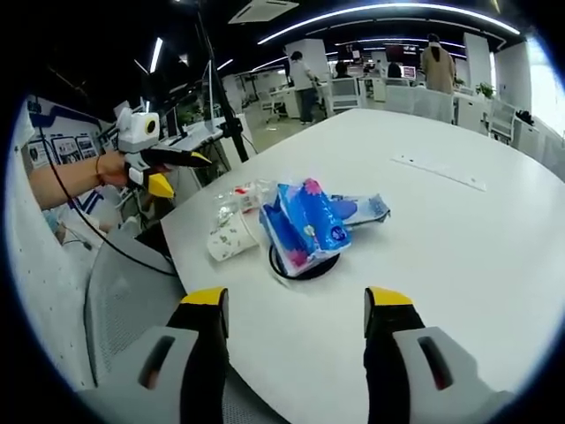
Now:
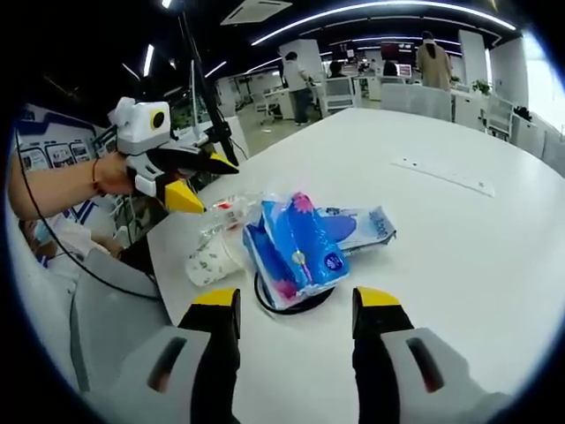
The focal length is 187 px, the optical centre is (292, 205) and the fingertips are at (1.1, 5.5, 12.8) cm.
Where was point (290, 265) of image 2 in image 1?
[302, 235]
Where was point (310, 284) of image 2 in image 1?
[319, 249]
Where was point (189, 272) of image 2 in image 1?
[209, 246]
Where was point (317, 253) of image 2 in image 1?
[324, 227]
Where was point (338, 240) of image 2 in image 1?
[342, 218]
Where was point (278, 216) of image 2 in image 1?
[291, 197]
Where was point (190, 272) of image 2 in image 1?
[210, 246]
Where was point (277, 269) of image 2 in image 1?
[290, 241]
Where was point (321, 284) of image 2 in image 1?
[328, 250]
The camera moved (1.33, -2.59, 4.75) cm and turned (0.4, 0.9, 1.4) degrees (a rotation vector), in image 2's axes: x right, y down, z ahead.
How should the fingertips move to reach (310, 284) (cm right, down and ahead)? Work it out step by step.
Same point in image 1: (319, 249)
Lens distortion: too large to triangulate
Depth by eye ≈ 18.2 cm
Right of the camera ≈ 1.8 cm
Down from the camera ≈ 8.3 cm
Offset = (right, down, depth) − fingertips = (1.8, 8.3, 18.2) − (1.1, 5.5, 12.8) = (0.7, 2.8, 5.4) cm
Between the fingers? no
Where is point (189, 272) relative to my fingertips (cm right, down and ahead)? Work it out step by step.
Same point in image 1: (209, 246)
Lens distortion: too large to triangulate
Depth by eye ≈ 23.6 cm
Right of the camera ≈ -15.6 cm
Down from the camera ≈ 10.1 cm
Offset = (right, down, depth) − fingertips = (-15.6, 10.1, 23.6) − (1.1, 5.5, 12.8) = (-16.7, 4.6, 10.8) cm
Between the fingers? no
